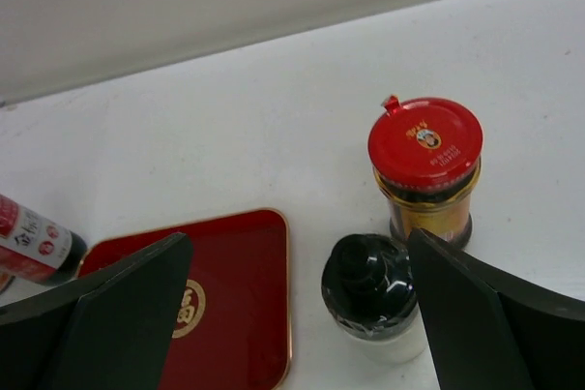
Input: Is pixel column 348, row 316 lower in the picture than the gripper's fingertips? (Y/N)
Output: Y.
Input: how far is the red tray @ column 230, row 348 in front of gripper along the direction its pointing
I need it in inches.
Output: Approximately 1.0in.
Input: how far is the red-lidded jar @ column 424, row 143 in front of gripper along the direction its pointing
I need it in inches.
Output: Approximately 3.2in.
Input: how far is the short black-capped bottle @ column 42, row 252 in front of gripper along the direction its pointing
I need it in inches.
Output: Approximately 4.7in.
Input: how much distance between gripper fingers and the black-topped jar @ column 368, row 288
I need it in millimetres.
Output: Approximately 67mm.
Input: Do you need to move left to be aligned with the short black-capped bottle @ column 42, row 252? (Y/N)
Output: Y.
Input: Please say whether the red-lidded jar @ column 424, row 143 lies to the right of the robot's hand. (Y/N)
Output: Y.
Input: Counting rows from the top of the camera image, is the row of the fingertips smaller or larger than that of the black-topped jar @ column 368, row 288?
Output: Smaller.
